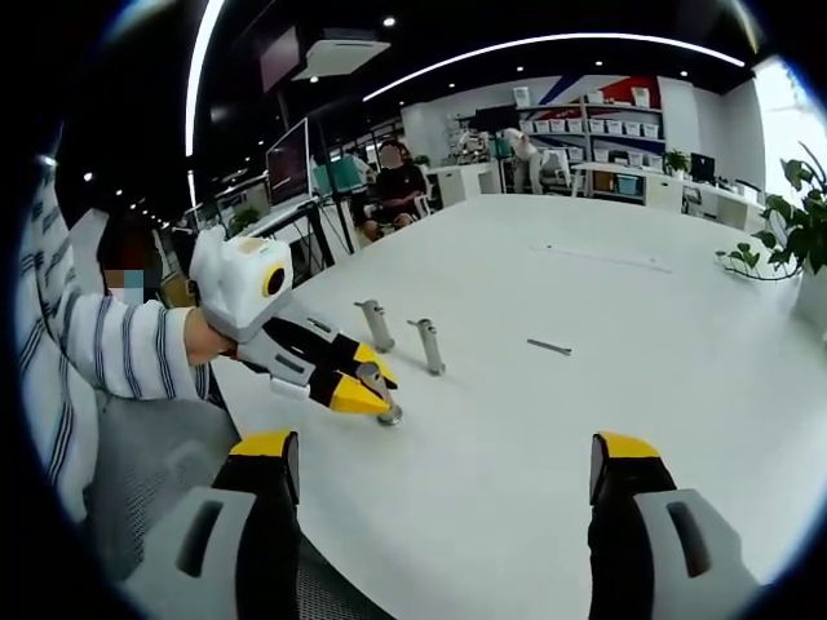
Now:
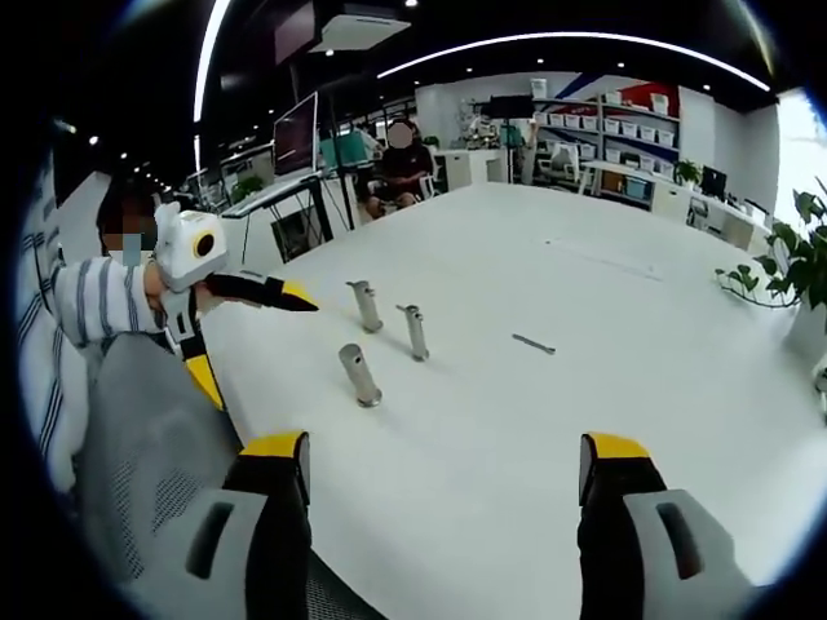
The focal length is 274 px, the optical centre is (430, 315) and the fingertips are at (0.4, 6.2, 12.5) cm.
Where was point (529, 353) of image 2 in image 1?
[544, 356]
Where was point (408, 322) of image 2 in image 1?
[422, 336]
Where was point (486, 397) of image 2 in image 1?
[506, 404]
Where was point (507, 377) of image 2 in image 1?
[524, 383]
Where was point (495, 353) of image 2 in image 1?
[510, 360]
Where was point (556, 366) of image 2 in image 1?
[571, 367]
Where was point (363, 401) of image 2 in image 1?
[384, 420]
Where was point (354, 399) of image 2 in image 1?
[375, 419]
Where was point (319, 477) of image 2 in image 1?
[343, 499]
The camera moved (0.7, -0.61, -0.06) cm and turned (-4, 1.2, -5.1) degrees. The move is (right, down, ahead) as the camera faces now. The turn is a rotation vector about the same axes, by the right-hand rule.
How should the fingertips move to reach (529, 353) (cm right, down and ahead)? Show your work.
In image 1: (544, 356)
Lens distortion: small
Without the rotation = (544, 356) rotated by (4, -1.2, 5.1) degrees = (533, 346)
Disparity in y = 346 − 353 = -7 px, too small to triangulate
Depth by eye ≈ 28.1 cm
Right of the camera ≈ 10.6 cm
Down from the camera ≈ 4.0 cm
Offset = (right, down, depth) − fingertips = (10.6, 4.0, 28.1) − (0.4, 6.2, 12.5) = (10.2, -2.2, 15.6) cm
Would the fingertips close on that exact spot? no
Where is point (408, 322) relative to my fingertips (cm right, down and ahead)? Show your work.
In image 1: (422, 336)
Lens distortion: small
Without the rotation = (422, 336) rotated by (4, -1.2, 5.1) degrees = (415, 316)
Disparity in x = 415 − 408 = 7 px, too small to triangulate
Depth by eye ≈ 26.5 cm
Right of the camera = (x − centre x) × depth / focal length = (408 − 430) × 26.5 / 274 = -2.1 cm
Down from the camera = (y − centre y) × depth / focal length = (322 − 315) × 26.5 / 274 = 0.7 cm
Offset = (right, down, depth) − fingertips = (-2.1, 0.7, 26.5) − (0.4, 6.2, 12.5) = (-2.5, -5.5, 14.0) cm
Would the fingertips close on that exact spot? no
